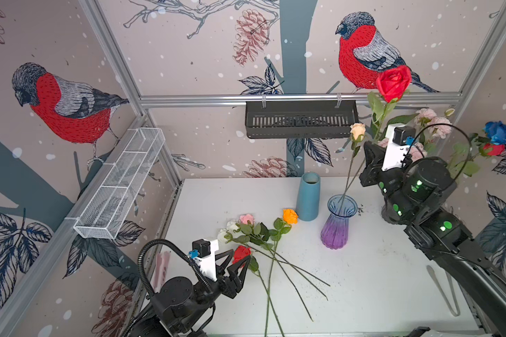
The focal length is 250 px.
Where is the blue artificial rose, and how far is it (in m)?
(497, 133), 0.729 m
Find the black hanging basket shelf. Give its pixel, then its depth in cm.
(290, 118), 110.3 cm
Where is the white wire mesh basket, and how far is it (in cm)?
(101, 221), 70.2 cm
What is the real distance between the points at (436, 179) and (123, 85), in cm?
102.5
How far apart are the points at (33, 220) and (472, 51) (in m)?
1.361
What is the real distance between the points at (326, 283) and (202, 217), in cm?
58.4
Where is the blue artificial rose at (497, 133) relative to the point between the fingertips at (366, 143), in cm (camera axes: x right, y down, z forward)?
41.7, -5.7, 11.9
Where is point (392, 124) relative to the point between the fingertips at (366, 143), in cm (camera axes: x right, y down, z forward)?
1.6, -1.4, -10.8
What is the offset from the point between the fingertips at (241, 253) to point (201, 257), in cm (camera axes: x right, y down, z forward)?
-6.2, -1.7, -11.7
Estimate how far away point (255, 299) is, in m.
0.880
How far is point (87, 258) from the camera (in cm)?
73.1
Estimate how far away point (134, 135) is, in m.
0.902
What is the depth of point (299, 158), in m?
1.221
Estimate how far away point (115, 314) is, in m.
0.826
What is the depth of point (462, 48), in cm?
86.1
